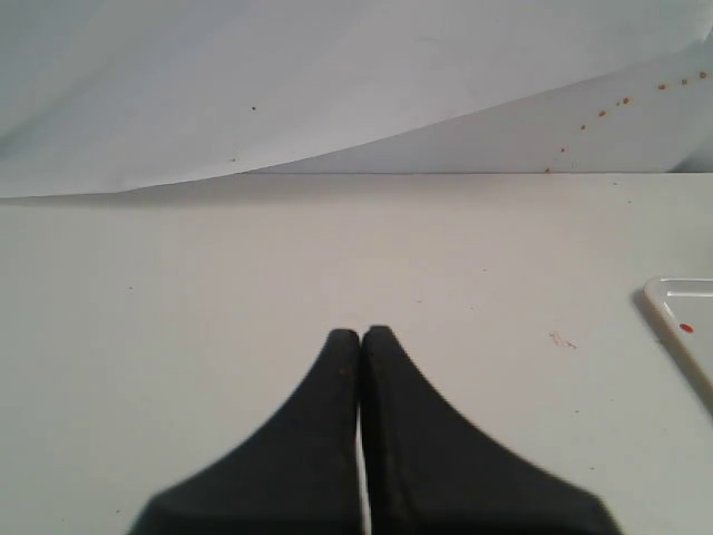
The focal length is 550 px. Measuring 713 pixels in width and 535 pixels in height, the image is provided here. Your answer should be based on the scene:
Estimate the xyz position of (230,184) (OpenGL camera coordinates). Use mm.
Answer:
(-152, 71, -670)

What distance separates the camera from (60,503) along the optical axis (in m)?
0.304

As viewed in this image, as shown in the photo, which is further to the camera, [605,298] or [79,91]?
[79,91]

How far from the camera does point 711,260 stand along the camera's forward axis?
1.739 ft

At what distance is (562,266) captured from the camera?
518 mm

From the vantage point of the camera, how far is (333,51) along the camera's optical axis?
0.559 metres

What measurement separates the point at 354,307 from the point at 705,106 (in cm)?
52.2

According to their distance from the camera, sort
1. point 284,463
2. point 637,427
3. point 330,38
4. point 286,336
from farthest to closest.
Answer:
point 330,38 → point 286,336 → point 637,427 → point 284,463

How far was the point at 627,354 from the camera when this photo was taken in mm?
412

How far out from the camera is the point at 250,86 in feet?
1.862

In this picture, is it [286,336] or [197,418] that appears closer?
[197,418]

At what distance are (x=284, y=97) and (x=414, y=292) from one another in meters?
0.253

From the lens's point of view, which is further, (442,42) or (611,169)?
(611,169)

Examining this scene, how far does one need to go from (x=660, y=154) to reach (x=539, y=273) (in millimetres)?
330

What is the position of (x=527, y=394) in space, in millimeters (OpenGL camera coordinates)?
(118, -103, -377)

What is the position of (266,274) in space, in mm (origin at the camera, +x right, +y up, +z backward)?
(-80, -29, -499)

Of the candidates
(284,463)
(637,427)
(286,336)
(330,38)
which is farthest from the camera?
(330,38)

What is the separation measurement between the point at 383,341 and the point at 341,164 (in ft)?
1.938

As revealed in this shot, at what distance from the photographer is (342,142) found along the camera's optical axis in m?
0.611

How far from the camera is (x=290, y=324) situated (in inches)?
17.26

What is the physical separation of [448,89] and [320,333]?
31.0cm

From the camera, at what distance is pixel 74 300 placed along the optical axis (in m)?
0.464

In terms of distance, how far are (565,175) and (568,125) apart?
66 mm
